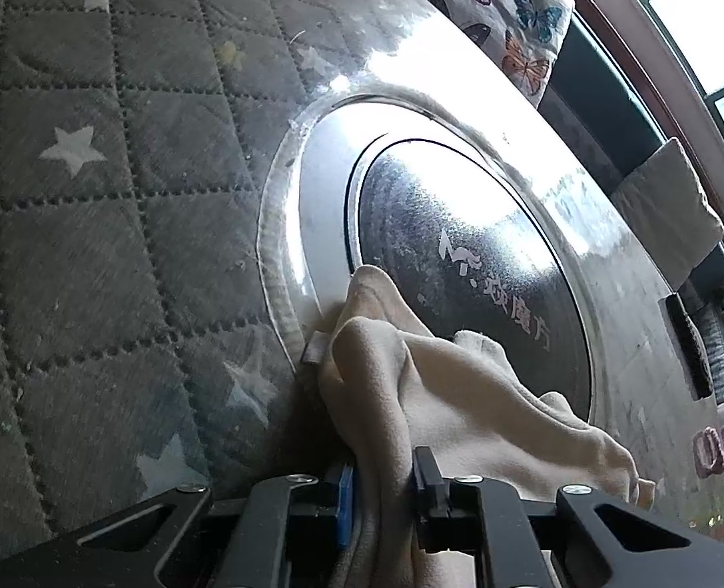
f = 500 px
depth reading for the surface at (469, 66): 45.4 cm
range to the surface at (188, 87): 20.5 cm
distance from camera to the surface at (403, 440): 14.5 cm
